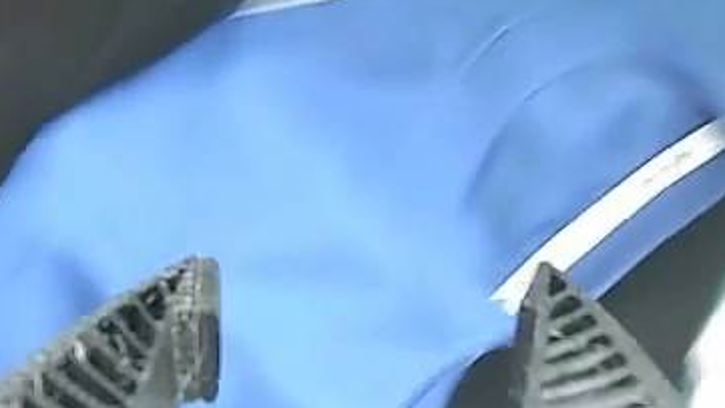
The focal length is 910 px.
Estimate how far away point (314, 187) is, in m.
0.292
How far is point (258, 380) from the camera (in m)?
0.275
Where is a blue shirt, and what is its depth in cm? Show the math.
Location: (412, 157)
Opposite edges: (197, 36), (496, 345)
Size in the image = √((496 - 197)² + (345 - 36)²) = 430 px
Real size ≈ 13.9 cm
Distance from the camera = focal length · real size / size in the image = 910 · 13.9 / 430 = 29.4 cm
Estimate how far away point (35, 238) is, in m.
0.274
